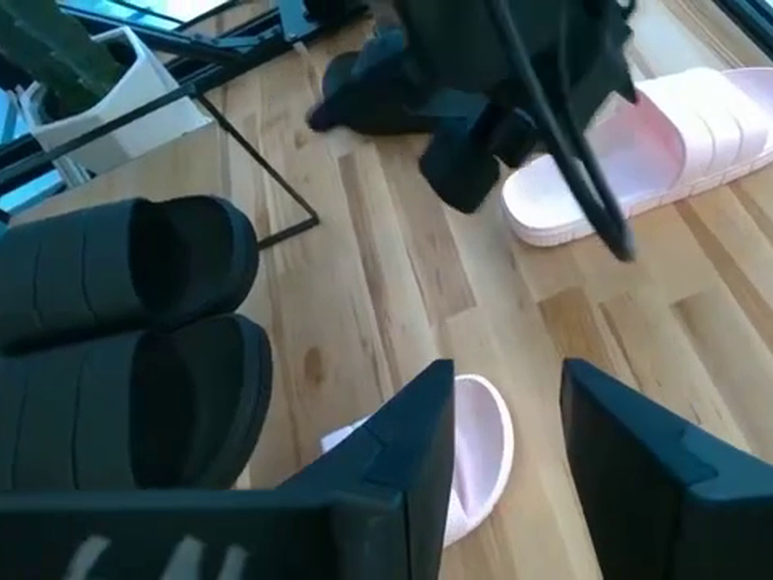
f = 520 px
Query: Pushing the pink-and-white slide located at column 483, row 434 away from the black slide located at column 126, row 265: left or right, camera view?
Options: left | right
Result: right
Query: If this photo were printed as a transparency, would the black slide located at column 126, row 265 appear on the left or right when viewed face-down?
Options: right | left
Result: right
Query: In a Cartesian frame with y pointing up over the image, would subtracting the y of the black slide located at column 126, row 265 from the y of the pink-and-white slide located at column 483, row 434 give a positive or negative number?
Options: positive | negative
Result: negative
